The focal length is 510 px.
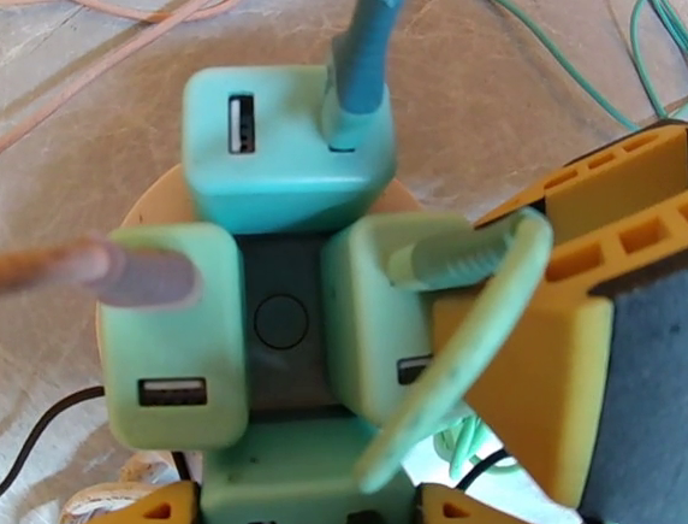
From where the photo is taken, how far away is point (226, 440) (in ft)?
0.264

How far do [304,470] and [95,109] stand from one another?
0.136m

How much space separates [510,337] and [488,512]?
0.034m

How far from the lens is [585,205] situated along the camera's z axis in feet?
0.337

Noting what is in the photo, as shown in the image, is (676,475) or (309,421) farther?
(309,421)

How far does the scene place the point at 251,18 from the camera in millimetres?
164

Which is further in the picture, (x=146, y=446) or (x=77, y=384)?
(x=77, y=384)

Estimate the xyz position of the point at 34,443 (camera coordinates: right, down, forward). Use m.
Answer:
(-0.105, 0.064, 0.141)

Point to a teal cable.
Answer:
(372,21)

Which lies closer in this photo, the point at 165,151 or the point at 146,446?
the point at 146,446

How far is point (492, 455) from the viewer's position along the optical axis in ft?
0.545

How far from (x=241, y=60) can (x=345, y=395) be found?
0.395 ft

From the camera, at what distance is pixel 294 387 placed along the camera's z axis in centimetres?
10.9

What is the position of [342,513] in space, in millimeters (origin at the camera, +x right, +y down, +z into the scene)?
(0, 42, 78)

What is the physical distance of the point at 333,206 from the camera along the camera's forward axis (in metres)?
0.097

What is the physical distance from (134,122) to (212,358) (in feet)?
0.351

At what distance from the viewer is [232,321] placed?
3.29 inches

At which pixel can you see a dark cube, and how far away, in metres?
(280, 322), 0.109 metres

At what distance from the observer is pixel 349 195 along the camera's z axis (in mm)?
93
